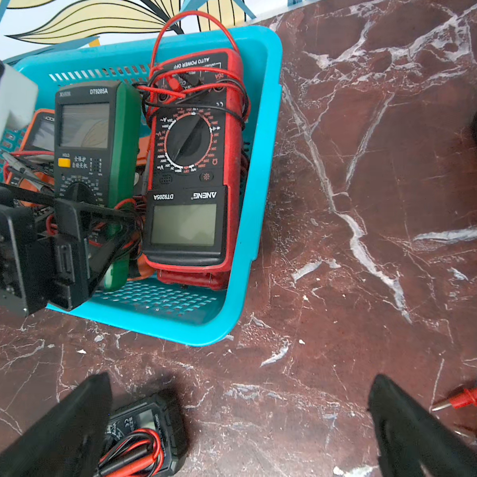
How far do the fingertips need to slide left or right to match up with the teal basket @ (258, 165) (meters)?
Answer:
Right by 0.017 meters
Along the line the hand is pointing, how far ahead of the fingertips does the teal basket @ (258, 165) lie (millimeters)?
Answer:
~148 millimeters
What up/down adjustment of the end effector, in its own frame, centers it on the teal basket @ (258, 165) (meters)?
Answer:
Up by 0.040 meters
